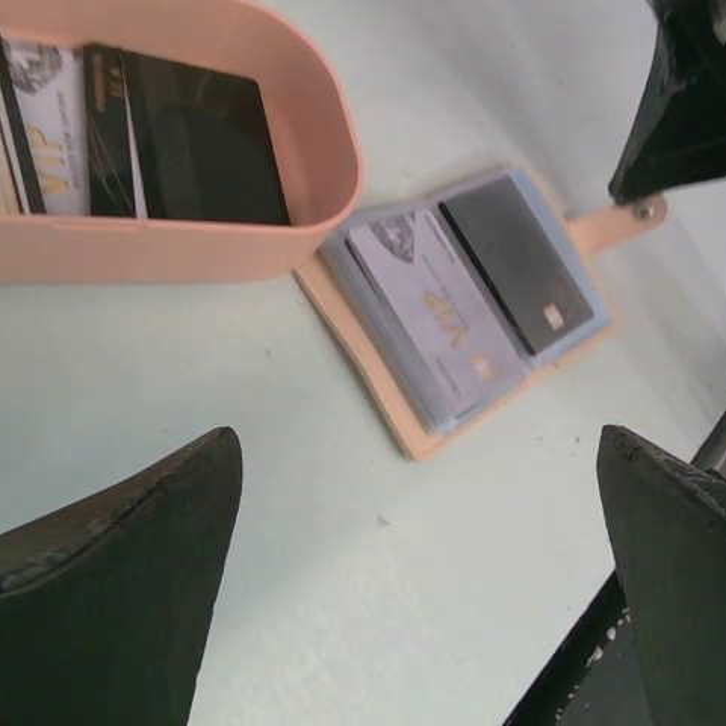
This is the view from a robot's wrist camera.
Suppose I rotate this shot 90° clockwise to make it portrait. Will the black credit card at pixel <490, 218> sit higher or lower in the frame than the black VIP card at pixel <201, 132>?
lower
If x increases rightward in the image, is the image x of the black credit card at pixel <490, 218> minus the image x of the black VIP card at pixel <201, 132> negative or positive?
positive
